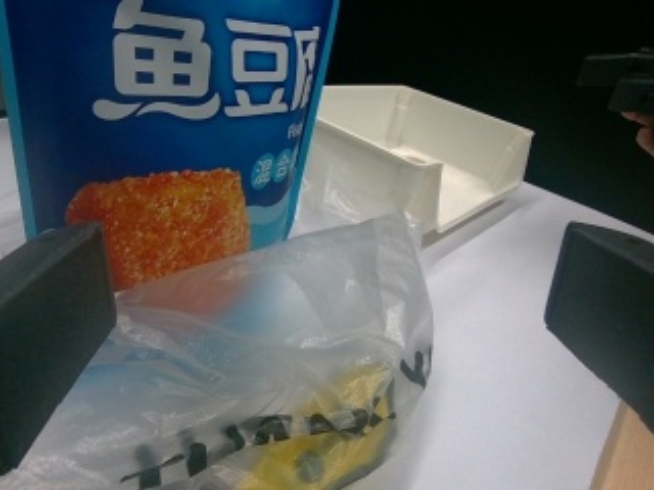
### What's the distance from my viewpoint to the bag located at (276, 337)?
16.4 cm

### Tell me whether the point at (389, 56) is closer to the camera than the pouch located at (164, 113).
No

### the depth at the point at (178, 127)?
15.9 cm

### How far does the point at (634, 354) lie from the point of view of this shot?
7.8 cm

